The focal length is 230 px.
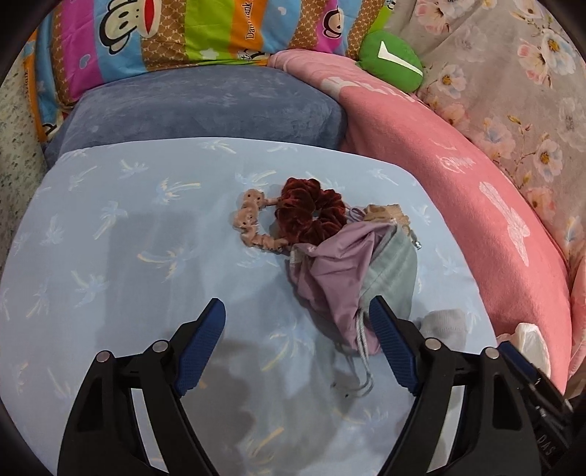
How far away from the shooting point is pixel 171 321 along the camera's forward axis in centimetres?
14.4

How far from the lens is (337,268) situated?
15.4 cm

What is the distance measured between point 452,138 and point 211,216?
0.784 m

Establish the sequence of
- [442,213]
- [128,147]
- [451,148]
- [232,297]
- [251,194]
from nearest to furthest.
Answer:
[232,297], [251,194], [128,147], [442,213], [451,148]

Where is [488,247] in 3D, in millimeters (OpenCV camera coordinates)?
(379, 17, 330)

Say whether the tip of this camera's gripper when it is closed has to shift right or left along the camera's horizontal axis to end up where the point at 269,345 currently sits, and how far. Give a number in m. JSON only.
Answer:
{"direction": "left", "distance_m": 0.021}

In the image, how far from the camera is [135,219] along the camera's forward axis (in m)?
0.182

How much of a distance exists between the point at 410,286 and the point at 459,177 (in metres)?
0.351

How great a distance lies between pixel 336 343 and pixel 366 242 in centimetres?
8.6

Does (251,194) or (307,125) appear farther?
(307,125)

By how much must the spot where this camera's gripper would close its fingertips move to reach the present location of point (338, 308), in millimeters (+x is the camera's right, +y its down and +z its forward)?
(28, 12, 17)

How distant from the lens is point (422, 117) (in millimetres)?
575

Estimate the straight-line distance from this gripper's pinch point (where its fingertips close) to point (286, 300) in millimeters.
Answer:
53

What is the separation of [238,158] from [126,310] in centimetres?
21.8

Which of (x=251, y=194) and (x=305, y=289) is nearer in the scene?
(x=305, y=289)

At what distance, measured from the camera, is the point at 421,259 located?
0.255m

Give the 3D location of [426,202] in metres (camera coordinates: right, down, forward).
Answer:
(0.222, -0.064, 0.341)

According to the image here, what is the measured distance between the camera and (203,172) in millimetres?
240

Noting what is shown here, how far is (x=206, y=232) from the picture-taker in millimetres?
197

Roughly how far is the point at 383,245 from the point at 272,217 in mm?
115

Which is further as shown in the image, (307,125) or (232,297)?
(307,125)

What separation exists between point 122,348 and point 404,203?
0.382 metres

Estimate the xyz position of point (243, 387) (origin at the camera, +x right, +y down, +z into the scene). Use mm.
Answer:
(-39, 106, 132)

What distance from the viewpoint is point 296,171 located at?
11.02 inches

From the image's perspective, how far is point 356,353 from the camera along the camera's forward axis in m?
0.168

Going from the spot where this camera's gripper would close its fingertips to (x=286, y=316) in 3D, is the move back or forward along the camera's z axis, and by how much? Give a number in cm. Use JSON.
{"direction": "forward", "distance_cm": 4.2}

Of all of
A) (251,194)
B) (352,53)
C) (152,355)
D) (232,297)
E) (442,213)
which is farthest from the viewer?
(352,53)
